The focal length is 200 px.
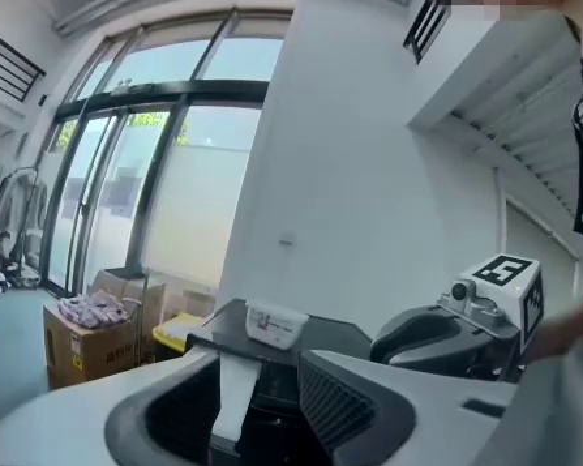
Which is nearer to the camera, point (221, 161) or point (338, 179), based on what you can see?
point (338, 179)

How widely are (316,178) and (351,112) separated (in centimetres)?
65.6

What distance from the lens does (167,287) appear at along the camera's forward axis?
4.853 ft

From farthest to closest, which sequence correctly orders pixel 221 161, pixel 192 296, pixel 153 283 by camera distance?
pixel 221 161 > pixel 192 296 > pixel 153 283

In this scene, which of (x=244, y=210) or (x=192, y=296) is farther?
(x=192, y=296)

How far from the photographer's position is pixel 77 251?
1.37 meters

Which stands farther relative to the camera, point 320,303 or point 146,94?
point 146,94

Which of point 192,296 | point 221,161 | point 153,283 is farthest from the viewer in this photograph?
point 221,161

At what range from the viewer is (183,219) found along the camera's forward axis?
1565 mm

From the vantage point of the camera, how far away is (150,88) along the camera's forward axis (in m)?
1.61

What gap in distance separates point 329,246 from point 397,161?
0.84m

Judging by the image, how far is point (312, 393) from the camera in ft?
0.25

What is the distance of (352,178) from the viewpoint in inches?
53.72

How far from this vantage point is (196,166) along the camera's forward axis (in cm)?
165.2

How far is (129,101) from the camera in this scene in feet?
5.27

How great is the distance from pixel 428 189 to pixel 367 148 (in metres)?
0.56

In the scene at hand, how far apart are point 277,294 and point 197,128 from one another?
1.74 m

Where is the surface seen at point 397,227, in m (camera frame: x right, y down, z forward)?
(0.738, -0.047, 1.336)

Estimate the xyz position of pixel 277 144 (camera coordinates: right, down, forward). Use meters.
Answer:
(-0.090, -0.637, 1.369)

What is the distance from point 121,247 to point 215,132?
4.751 ft

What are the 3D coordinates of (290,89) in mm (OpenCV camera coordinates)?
(24, -1172, 1458)

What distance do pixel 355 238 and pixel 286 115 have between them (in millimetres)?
1029

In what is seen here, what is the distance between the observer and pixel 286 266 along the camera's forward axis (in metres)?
1.25
